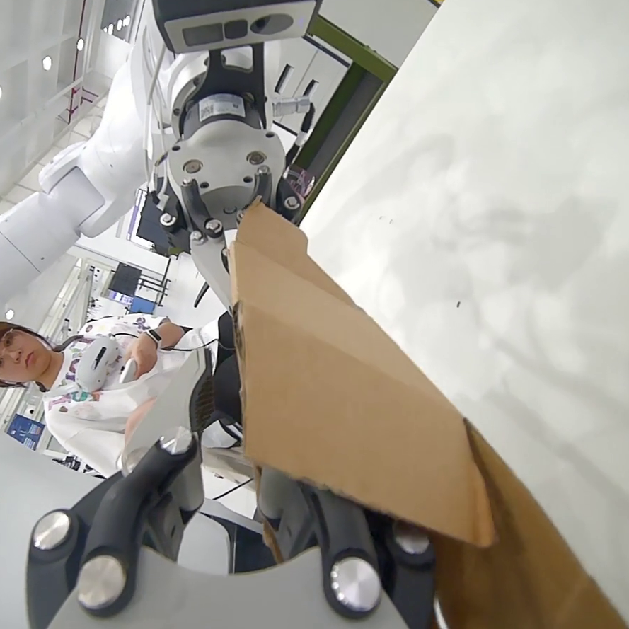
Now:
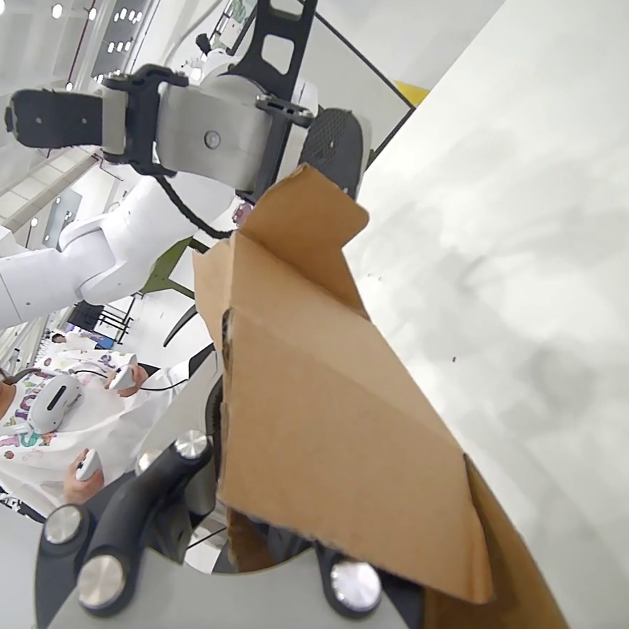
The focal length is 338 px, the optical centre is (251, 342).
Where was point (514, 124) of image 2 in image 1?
[532, 28]
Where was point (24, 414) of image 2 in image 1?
[72, 376]
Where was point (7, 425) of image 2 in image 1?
[59, 387]
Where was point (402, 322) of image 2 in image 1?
[412, 265]
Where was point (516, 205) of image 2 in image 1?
[532, 123]
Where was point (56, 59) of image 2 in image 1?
[64, 16]
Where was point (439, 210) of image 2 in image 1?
[452, 136]
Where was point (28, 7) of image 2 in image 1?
out of view
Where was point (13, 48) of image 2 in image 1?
[20, 12]
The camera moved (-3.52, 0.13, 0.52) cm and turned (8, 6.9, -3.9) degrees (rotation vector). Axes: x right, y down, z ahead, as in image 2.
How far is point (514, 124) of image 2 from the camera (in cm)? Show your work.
Match in image 1: (532, 28)
Lens distortion: too large to triangulate
Estimated depth ≈ 29.5 cm
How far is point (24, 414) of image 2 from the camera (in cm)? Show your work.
Match in image 1: (72, 376)
Lens distortion: too large to triangulate
Estimated depth ≈ 79.4 cm
